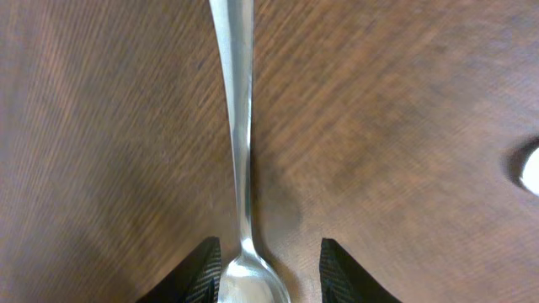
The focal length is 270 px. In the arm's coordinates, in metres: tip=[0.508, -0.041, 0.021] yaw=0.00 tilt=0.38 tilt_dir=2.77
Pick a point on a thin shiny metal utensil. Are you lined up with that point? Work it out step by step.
Thin shiny metal utensil: pixel (251, 284)
Going straight down, the gripper lands at: (287, 215)
Error right in the image ≈ -0.016 m
Error up in the image ≈ -0.041 m
Image right, in the arm's axes = (cos(yaw), sin(yaw)) = (cos(0.00), sin(0.00)) = (1.000, 0.000)
Image up, in the arm's axes = (-sin(yaw), cos(yaw)) = (0.000, 1.000)
Move = error right × image right + error up × image up = -0.016 × (1.000, 0.000) + (-0.041) × (0.000, 1.000) = (-0.016, -0.041) m
Goal = tip + move = (0.508, -0.041) + (-0.016, -0.041) = (0.492, -0.082) m
Length of the move = √((-0.016)² + (-0.041)²) = 0.044 m
Lined up (within 0.02 m)? 0.044 ≥ 0.02, so no
